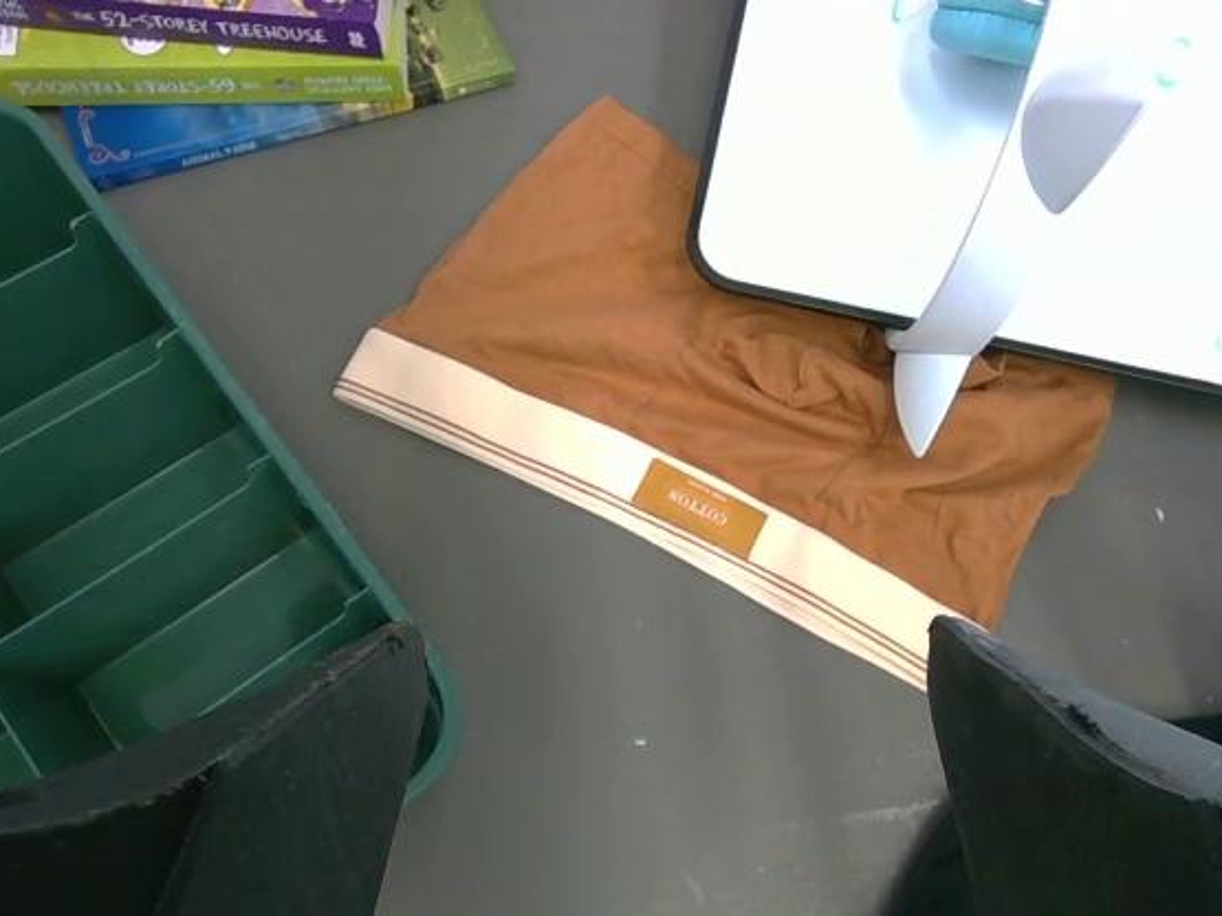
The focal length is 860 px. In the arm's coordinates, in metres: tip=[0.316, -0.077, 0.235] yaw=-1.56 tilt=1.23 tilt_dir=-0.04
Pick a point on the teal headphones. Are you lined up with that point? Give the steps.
Teal headphones: pixel (1000, 31)
Where the gripper would land if lowered vertically: (607, 758)
Gap right in the image: about 0.144 m
Gap up in the image: about 0.270 m
Image right, in the arm's axes = (cos(yaw), sin(yaw)) = (cos(-1.56), sin(-1.56)) = (0.011, -1.000)
Image up, in the arm's axes = (-sin(yaw), cos(yaw)) = (1.000, 0.011)
Move = gap right * image right + gap up * image up = 0.144 * (0.011, -1.000) + 0.270 * (1.000, 0.011) = (0.272, -0.141) m
New position = tip + move = (0.316, -0.077) + (0.272, -0.141) = (0.588, -0.218) m
Length of the move = sqrt(0.272^2 + (-0.141)^2) = 0.306 m
Lined up (within 0.02 m)? 0.306 >= 0.02, so no
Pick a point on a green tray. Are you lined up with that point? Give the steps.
Green tray: pixel (155, 566)
Where the gripper would land if lowered vertically: (607, 758)
Gap right in the image: about -0.166 m
Gap up in the image: about 0.060 m
Image right, in the arm's axes = (cos(yaw), sin(yaw)) = (cos(-1.56), sin(-1.56)) = (0.011, -1.000)
Image up, in the arm's axes = (-sin(yaw), cos(yaw)) = (1.000, 0.011)
Move = gap right * image right + gap up * image up = -0.166 * (0.011, -1.000) + 0.060 * (1.000, 0.011) = (0.058, 0.167) m
New position = tip + move = (0.316, -0.077) + (0.058, 0.167) = (0.374, 0.090) m
Length of the move = sqrt(0.058^2 + 0.167^2) = 0.177 m
Lined up (within 0.02 m)? 0.177 >= 0.02, so no
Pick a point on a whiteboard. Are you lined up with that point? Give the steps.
Whiteboard: pixel (1201, 269)
Where the gripper would land if lowered vertically: (607, 758)
Gap right in the image: about 0.265 m
Gap up in the image: about 0.214 m
Image right, in the arm's axes = (cos(yaw), sin(yaw)) = (cos(-1.56), sin(-1.56)) = (0.011, -1.000)
Image up, in the arm's axes = (-sin(yaw), cos(yaw)) = (1.000, 0.011)
Move = gap right * image right + gap up * image up = 0.265 * (0.011, -1.000) + 0.214 * (1.000, 0.011) = (0.217, -0.263) m
New position = tip + move = (0.316, -0.077) + (0.217, -0.263) = (0.533, -0.340) m
Length of the move = sqrt(0.217^2 + (-0.263)^2) = 0.341 m
Lined up (within 0.02 m)? 0.341 >= 0.02, so no
